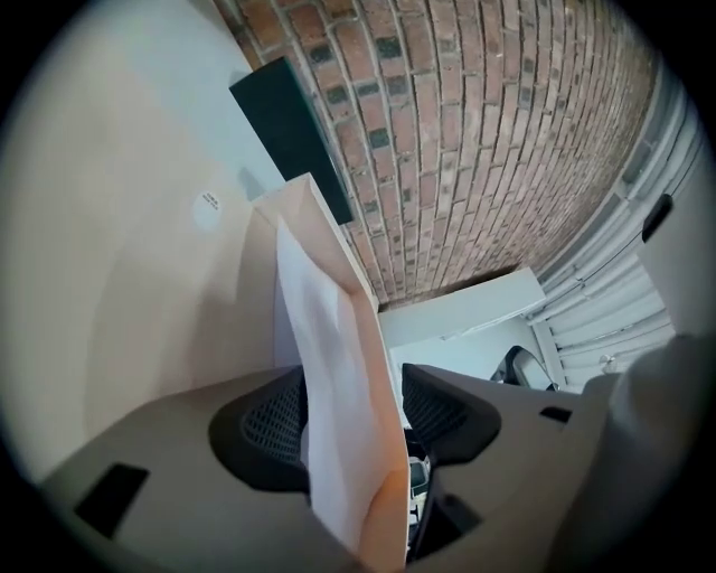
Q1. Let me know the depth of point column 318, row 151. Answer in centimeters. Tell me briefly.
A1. It's 17.5 cm away.

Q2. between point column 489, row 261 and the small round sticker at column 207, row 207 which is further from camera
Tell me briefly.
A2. Point column 489, row 261 is deeper.

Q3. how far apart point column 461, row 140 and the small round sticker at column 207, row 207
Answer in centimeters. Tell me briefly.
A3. roughly 52.7 cm

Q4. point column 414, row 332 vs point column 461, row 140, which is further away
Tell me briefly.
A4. My answer is point column 414, row 332.

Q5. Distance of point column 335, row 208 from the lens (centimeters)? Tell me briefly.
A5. Close to 25.1 cm.

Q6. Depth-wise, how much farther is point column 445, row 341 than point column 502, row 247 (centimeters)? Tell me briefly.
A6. Roughly 110.4 cm farther from the camera.

